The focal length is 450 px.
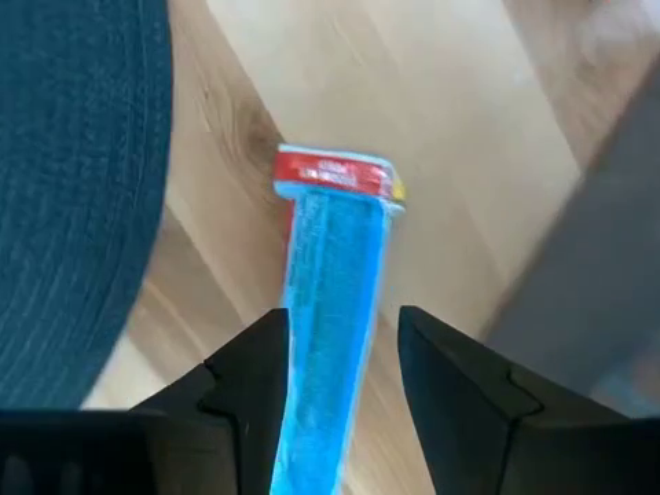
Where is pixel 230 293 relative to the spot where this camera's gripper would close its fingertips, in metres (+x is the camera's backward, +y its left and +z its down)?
(-0.039, 0.038, -0.005)

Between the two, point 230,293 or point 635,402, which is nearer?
point 230,293

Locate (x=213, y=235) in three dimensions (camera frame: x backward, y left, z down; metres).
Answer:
(-0.146, 0.039, -0.004)

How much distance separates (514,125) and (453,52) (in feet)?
0.109

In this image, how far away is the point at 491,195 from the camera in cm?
16.1

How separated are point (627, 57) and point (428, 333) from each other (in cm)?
14.1

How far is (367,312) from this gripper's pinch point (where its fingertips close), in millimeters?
27

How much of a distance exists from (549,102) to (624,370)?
0.107 m

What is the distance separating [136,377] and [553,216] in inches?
6.20

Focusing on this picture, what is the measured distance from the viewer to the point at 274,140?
146 mm

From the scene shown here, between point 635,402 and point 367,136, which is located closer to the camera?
point 367,136

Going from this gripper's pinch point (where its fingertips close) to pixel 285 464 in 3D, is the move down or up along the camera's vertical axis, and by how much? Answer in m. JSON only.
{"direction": "down", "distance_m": 0.048}

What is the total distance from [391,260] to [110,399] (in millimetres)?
107

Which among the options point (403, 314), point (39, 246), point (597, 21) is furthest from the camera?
point (597, 21)

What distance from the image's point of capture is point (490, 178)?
6.29 inches

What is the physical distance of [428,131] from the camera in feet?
0.506

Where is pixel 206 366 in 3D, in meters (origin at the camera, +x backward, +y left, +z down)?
(-0.073, 0.021, 0.020)

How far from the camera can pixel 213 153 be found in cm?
14.3

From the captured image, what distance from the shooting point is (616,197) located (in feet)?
0.552

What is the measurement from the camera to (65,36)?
0.131 meters

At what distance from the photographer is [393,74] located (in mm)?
150

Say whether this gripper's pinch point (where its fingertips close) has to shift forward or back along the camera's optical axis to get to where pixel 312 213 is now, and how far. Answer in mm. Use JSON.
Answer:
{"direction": "forward", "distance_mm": 24}

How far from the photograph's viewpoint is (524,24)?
15.5cm

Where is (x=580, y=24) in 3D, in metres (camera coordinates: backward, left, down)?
(-0.159, -0.087, -0.077)

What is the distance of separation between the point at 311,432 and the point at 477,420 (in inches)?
3.19

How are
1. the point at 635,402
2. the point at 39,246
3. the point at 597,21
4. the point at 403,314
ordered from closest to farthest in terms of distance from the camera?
1. the point at 403,314
2. the point at 39,246
3. the point at 597,21
4. the point at 635,402

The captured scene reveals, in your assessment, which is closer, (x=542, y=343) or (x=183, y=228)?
(x=183, y=228)
